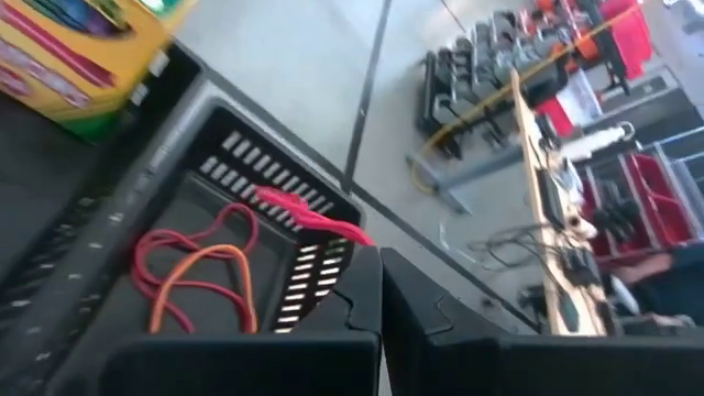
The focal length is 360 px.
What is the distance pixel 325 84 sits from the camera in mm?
2026

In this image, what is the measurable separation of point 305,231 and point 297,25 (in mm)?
2087

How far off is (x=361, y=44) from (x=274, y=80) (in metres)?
1.01

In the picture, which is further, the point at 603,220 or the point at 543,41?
the point at 543,41

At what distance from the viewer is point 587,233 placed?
1671 millimetres

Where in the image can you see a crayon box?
(76, 55)

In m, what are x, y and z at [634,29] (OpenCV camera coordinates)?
(1.547, -0.924, 1.906)

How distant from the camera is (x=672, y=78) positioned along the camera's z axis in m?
3.92

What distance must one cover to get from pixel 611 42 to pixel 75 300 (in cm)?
257.6

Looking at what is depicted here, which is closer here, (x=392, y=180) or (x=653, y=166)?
(x=392, y=180)

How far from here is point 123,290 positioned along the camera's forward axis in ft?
0.55

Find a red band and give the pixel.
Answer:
(314,216)

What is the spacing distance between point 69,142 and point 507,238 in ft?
5.30

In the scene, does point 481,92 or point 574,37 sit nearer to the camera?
point 574,37

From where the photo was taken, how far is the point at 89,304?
0.15 metres

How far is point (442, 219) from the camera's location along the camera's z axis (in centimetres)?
241.9

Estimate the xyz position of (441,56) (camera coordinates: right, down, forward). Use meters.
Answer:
(0.766, -1.177, 2.916)

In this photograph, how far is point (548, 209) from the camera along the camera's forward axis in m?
1.47

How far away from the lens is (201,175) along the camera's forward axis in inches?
8.25
